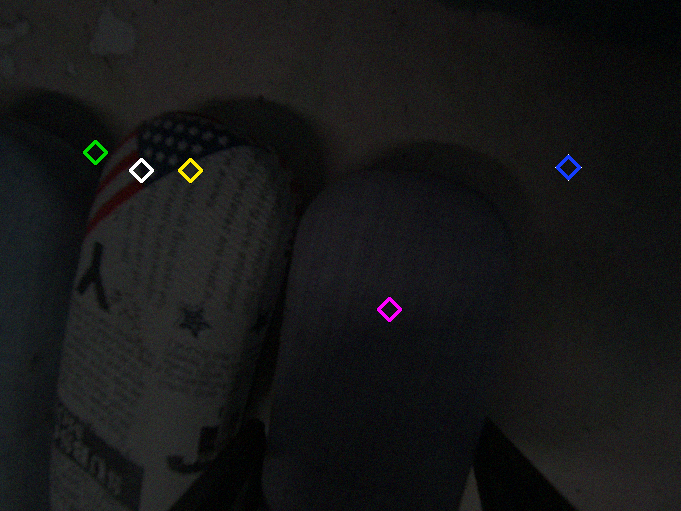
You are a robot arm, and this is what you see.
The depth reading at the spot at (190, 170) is 3 in.
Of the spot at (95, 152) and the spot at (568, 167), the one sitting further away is the spot at (95, 152).
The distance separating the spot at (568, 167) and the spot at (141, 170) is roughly 5 in.
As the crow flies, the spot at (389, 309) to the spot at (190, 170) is 2 in.
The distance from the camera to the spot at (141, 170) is 3 in.
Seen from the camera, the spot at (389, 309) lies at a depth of 3 in.
